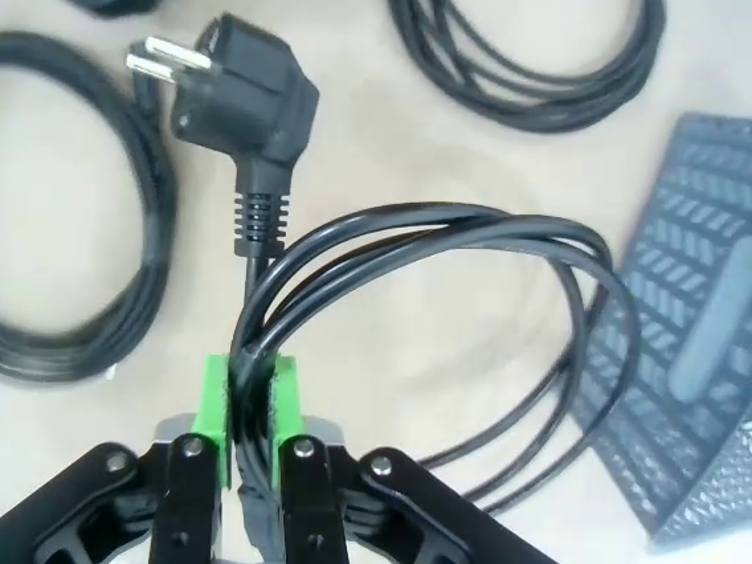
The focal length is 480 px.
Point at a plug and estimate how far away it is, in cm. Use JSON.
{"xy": [246, 99], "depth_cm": 11.1}
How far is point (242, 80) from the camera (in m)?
0.109
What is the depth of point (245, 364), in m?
0.128
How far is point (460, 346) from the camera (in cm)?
24.9
